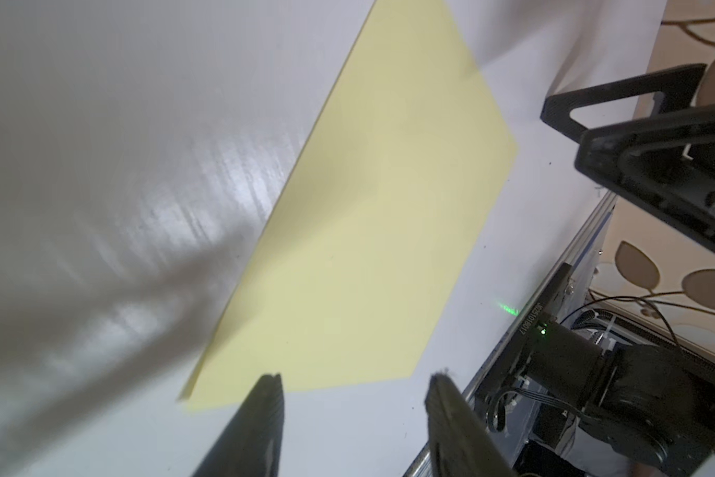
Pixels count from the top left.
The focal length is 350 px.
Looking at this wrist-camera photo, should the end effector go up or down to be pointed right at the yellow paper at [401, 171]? Up.
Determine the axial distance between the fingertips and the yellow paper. 0.064 metres.
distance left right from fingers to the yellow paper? Right 0.018 metres.
